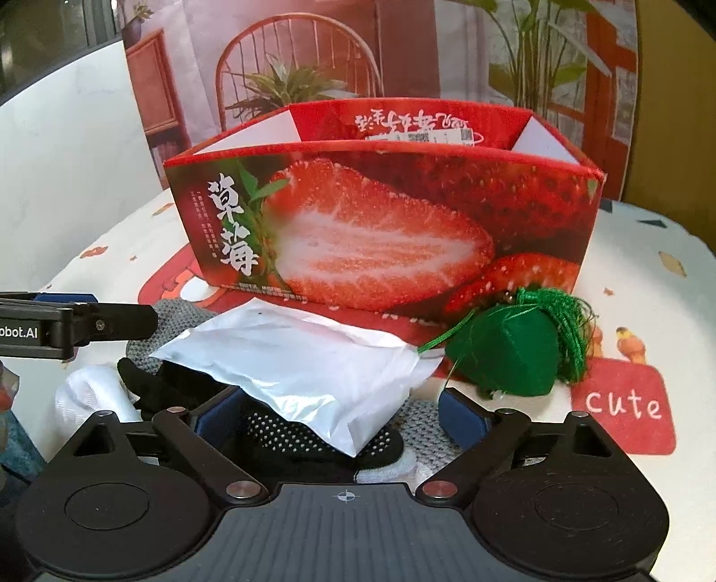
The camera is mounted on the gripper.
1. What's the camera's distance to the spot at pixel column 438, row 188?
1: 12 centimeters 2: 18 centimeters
2
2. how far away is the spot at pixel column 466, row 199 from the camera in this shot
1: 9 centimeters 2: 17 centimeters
2
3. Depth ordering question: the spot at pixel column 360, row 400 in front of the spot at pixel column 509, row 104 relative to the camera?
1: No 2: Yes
2
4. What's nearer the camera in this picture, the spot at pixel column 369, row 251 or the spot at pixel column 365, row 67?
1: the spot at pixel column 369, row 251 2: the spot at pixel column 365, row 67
1
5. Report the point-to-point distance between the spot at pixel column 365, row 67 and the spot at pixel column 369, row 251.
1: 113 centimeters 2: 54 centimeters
2
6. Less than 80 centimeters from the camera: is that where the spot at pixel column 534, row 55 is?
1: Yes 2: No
1
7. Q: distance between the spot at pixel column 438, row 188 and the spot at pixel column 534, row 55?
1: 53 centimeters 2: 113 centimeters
1
